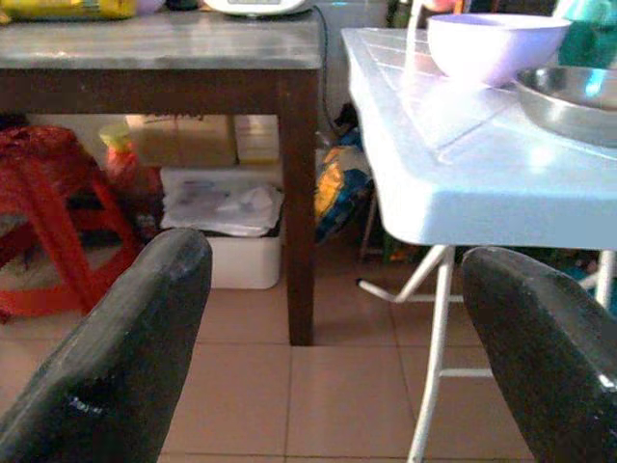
- What is the depth value of the spot at (x=170, y=257), in centimeters?
- 8.1 centimetres
- How far from the camera would you say the spot at (x=405, y=449) is, in centimeters?
- 79.7 centimetres
- Which is nearer to the camera, would you say: the spot at (x=169, y=380) or the spot at (x=55, y=16)?
- the spot at (x=169, y=380)
- Work out how far the spot at (x=303, y=108) is from the camera's viewpoint. I need it in centimeters.
- 62.9 centimetres
- Find the distance between the spot at (x=176, y=154) and the spot at (x=303, y=108). I need it in centimeters.
- 65.4 centimetres
- The spot at (x=107, y=16) and the spot at (x=176, y=154): how much farther off is the second one, in centimeters?
- 29.4 centimetres
- Give an estimate of the distance between the spot at (x=55, y=16) and the spot at (x=170, y=257). I need it in centimeters.
- 104.0 centimetres
